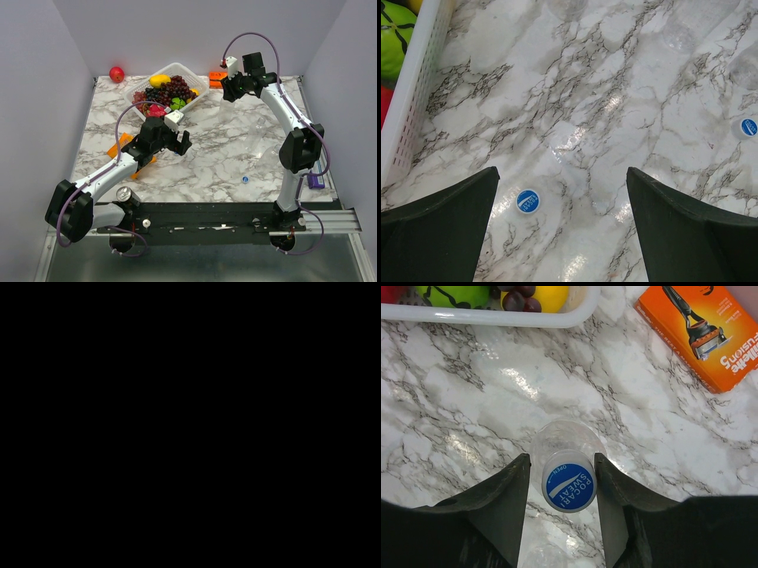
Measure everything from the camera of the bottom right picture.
Question: How much does the wrist need to advance for the fingertips to be even with the orange razor box at pixel (702, 336)? (in cm)
Answer: 21.6

Question: Quick one: depth of the blue cap at pixel (569, 489)? (in cm)
Answer: 11.8

Question: How much left-right adjustment before the fingers are lined up with the orange razor box at pixel (702, 336)? (in cm) Positive means right.
Answer: 18.8

Question: what sideways move puts the gripper in line with the blue cap at pixel (569, 489)? (in cm) Count right as positive.
Answer: 0.5

